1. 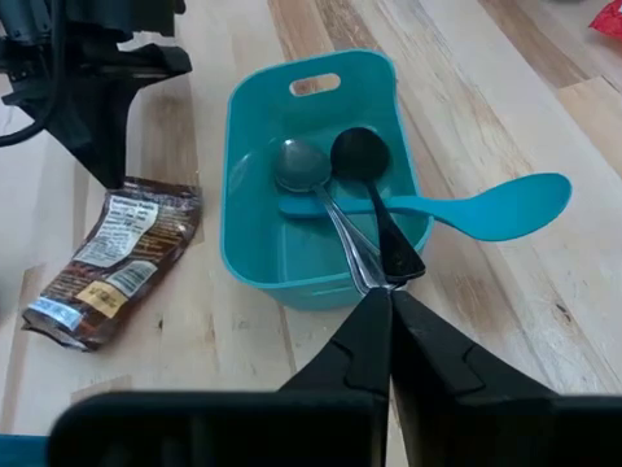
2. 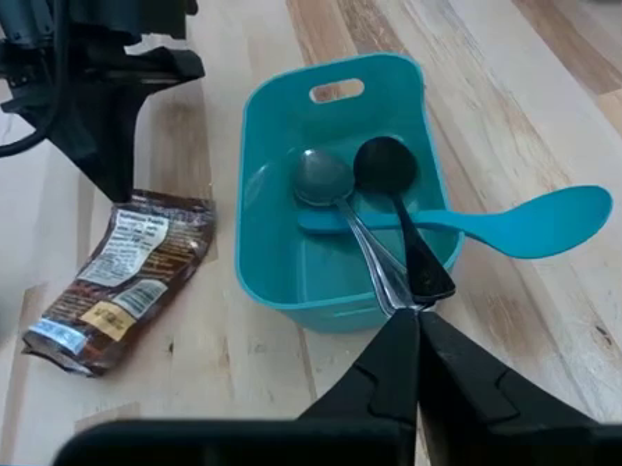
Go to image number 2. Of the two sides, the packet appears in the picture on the left.
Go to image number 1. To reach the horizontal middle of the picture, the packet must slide right.
